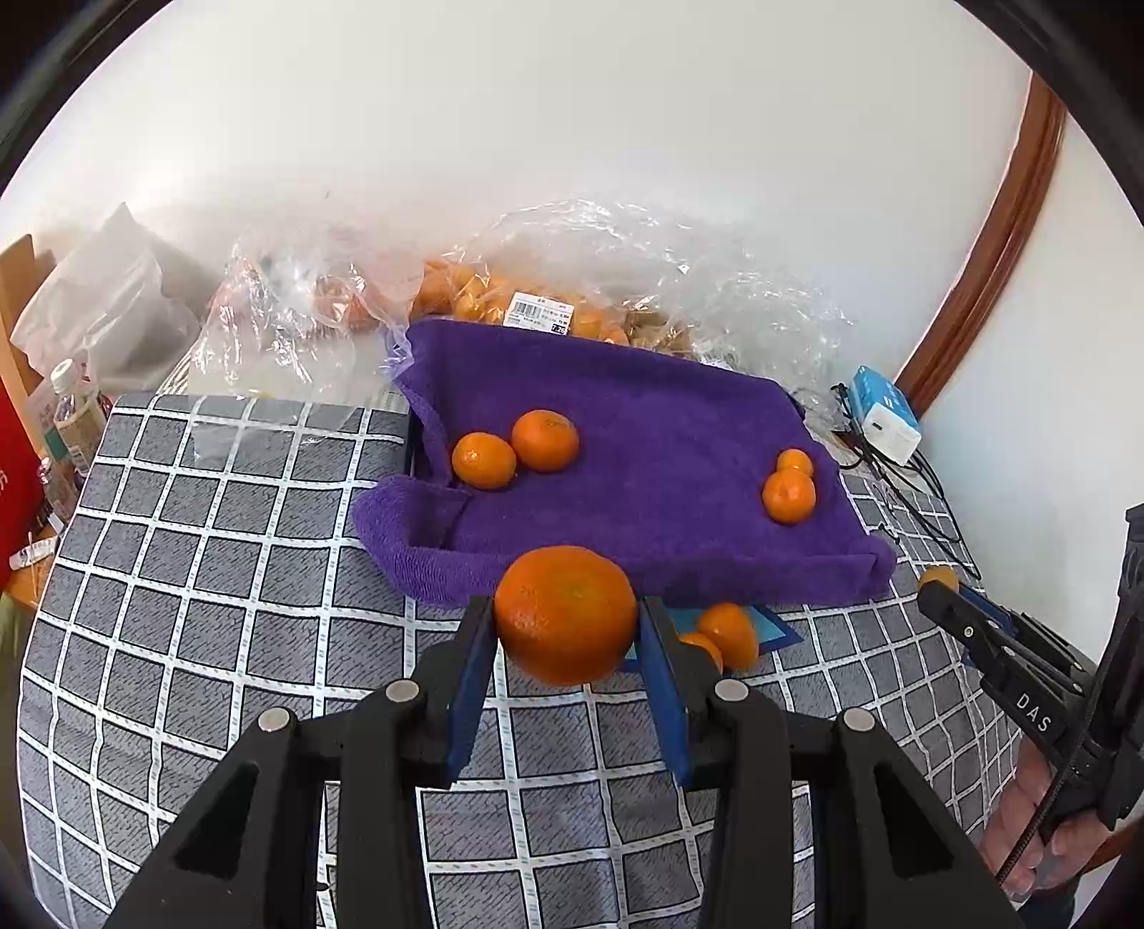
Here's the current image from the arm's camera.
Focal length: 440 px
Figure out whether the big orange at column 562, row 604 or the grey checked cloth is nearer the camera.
The big orange.

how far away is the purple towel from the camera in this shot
The depth is 33.6 centimeters.

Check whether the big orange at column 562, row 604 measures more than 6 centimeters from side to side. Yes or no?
No.

